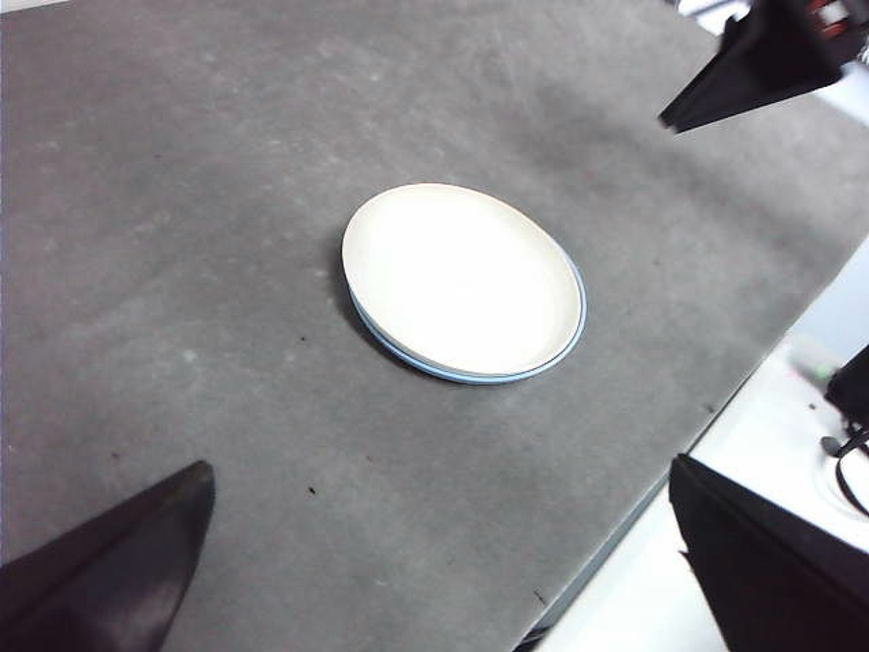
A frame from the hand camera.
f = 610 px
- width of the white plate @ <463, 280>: 20.6 cm
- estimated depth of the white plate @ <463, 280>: 52.4 cm
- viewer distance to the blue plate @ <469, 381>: 45.8 cm
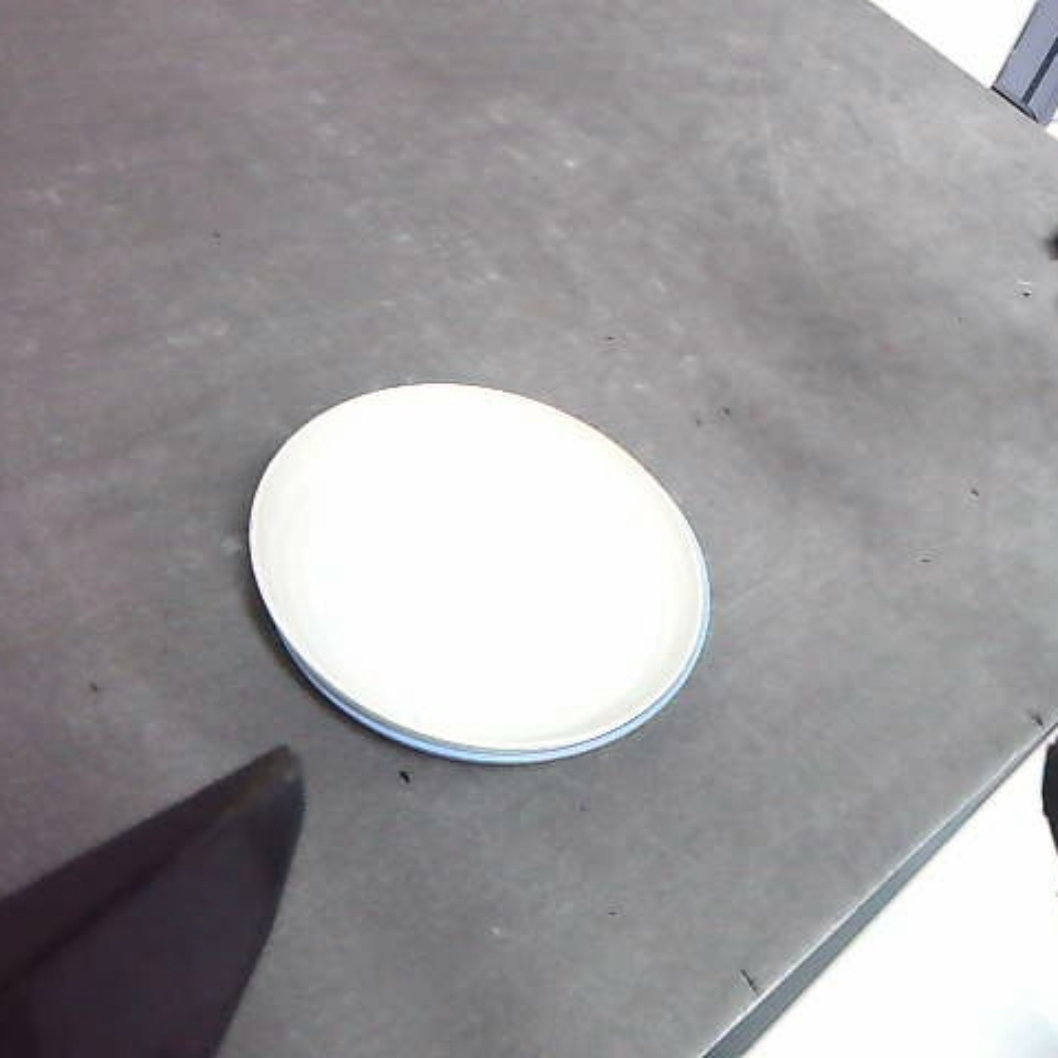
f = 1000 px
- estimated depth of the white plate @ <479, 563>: 47.5 cm
